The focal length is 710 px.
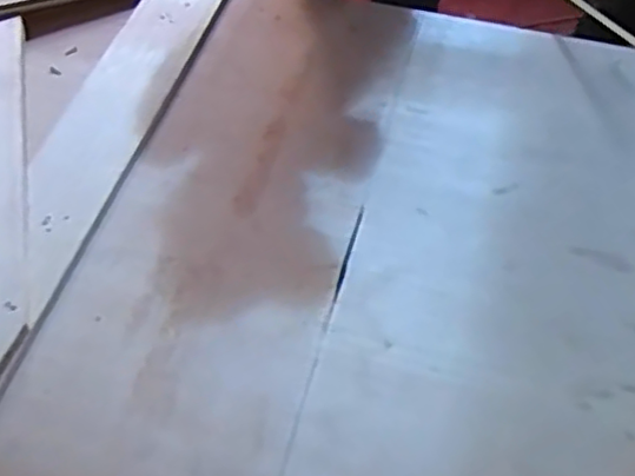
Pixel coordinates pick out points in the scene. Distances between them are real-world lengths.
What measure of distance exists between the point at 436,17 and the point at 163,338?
31.08 inches

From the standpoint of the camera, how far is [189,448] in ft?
2.842

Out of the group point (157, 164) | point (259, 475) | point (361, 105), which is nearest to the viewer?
point (259, 475)

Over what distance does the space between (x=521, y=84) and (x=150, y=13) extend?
26.60 inches

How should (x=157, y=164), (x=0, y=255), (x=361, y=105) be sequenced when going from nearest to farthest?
(x=0, y=255), (x=157, y=164), (x=361, y=105)

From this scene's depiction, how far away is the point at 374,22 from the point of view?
1.316 meters

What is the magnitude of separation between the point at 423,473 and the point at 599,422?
0.767ft

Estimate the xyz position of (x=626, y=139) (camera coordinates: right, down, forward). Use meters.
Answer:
(0.508, -0.162, 1.199)

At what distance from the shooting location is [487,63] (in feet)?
4.197

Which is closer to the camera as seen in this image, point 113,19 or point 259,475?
point 259,475

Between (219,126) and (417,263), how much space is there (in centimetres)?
40.0

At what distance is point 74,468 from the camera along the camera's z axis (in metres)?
0.842

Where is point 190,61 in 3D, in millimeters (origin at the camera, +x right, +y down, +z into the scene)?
(-223, -309, 1233)

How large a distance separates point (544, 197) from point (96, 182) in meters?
0.691

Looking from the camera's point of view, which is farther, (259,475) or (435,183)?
(435,183)

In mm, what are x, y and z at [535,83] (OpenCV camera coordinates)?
(380, -271, 1261)

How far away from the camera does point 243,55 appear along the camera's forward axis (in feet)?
4.132

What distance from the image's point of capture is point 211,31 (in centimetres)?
127.7

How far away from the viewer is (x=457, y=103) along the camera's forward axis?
1.223 meters

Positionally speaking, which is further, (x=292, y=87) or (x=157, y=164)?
(x=292, y=87)

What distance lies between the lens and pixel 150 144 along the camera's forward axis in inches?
43.69

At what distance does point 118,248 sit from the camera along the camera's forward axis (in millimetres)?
1008

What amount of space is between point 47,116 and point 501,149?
0.741 m
